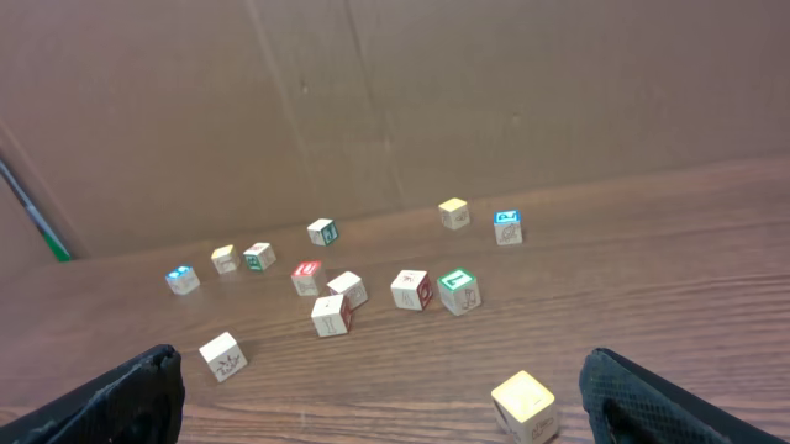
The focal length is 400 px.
[INFO] left/right shift for the green-marked cube located at 459,290: right 6.3 cm
[INFO] range to the blue-faced cube located at 506,217 from gripper tips: 40.9 cm
[INFO] the pale cube located at 220,352 left or right of hand: left
